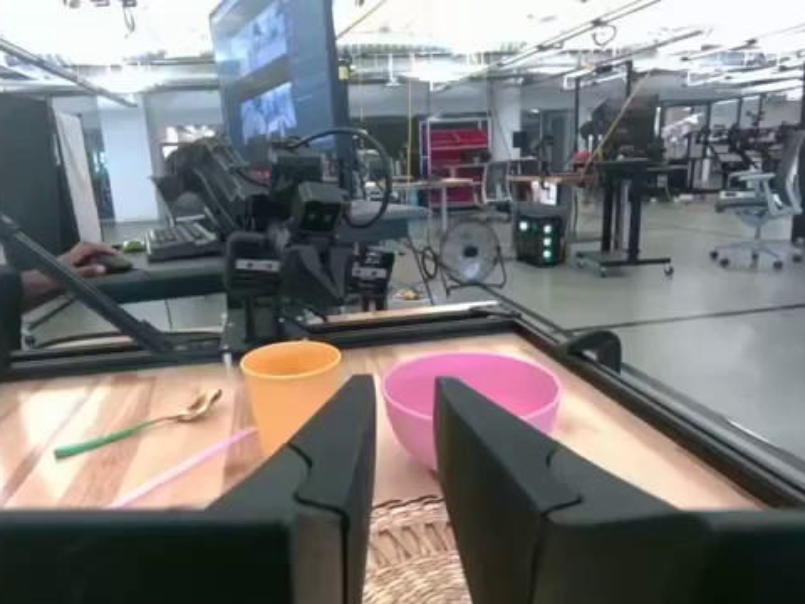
In this wrist-cam shot, is the bowl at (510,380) on the left or the right side of the fingers?
right

How much does the wrist need to advance for the fingertips to be even with the bowl? [inches]
13.9

